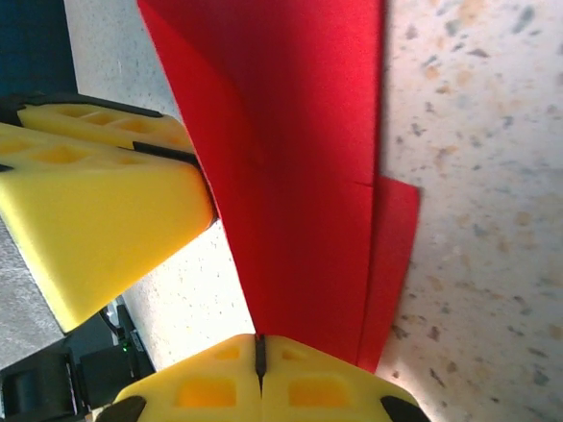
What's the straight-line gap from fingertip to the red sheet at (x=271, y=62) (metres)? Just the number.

0.073

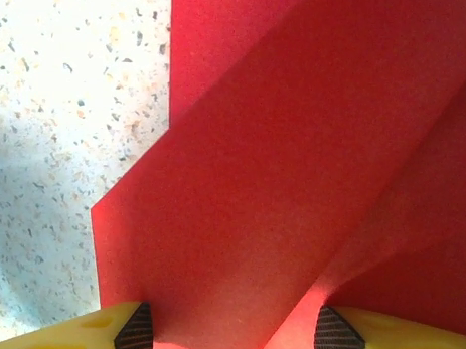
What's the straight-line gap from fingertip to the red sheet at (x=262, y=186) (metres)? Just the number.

0.033

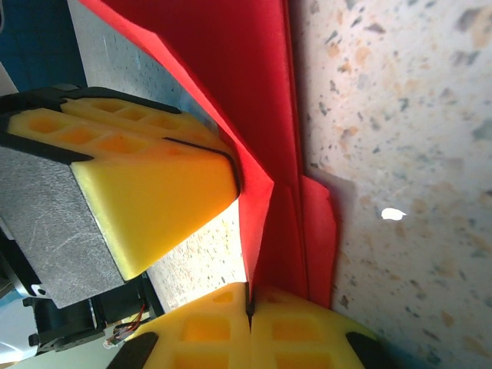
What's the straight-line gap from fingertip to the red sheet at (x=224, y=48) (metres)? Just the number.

0.072

